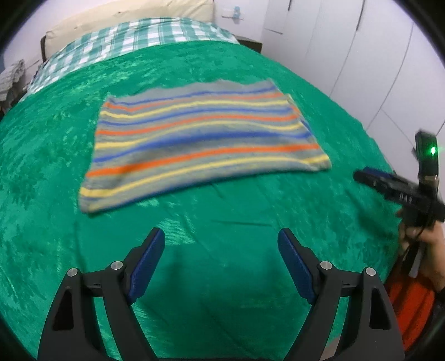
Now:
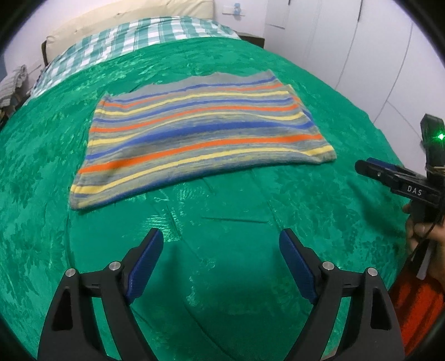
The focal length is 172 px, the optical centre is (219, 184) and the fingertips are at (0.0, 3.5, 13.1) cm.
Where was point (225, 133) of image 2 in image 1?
[231, 142]
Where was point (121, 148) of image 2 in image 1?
[130, 152]
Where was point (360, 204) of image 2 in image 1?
[353, 209]
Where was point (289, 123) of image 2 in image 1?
[289, 132]
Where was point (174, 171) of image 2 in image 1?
[184, 176]
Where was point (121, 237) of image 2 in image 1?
[136, 240]
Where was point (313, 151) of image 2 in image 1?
[310, 160]
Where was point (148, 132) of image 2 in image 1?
[157, 137]
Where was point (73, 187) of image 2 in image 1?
[83, 190]
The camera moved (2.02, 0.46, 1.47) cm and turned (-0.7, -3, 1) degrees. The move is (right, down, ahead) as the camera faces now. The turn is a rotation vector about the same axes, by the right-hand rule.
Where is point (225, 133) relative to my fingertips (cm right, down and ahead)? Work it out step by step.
Same point in image 1: (231, 142)
Lens distortion: small
With the camera's turn undone = (231, 142) rotated by (0.7, 3, -1) degrees = (239, 139)
Disparity in x = 239 - 225 = 14 px
Pixels from centre = 239 - 219 = 20 px
Depth = (focal length × move right - pixels from centre × move ahead) / disparity = (172 × 2.02 - 20 × 1.47) / 14 = (347.44 - 29.4) / 14 = 318.04 / 14 = 22.7 cm
Right of the camera ≈ 0.8 cm
Down from the camera ≈ -6.9 cm
From the fingertips = (right, down, depth) - fingertips = (0.8, -6.9, 22.7) - (0.0, 3.5, 13.1) = (0.8, -10.4, 9.6) cm
Between the fingers? no
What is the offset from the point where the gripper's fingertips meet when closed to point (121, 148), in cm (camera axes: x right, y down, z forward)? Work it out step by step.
Same point in image 1: (130, 152)
Lens distortion: too large to triangulate
Depth ≈ 19.2 cm
Right of the camera ≈ -12.7 cm
Down from the camera ≈ -4.7 cm
From the fingertips = (right, down, depth) - fingertips = (-12.7, -4.7, 19.2) - (0.0, 3.5, 13.1) = (-12.7, -8.2, 6.1) cm
Between the fingers? no
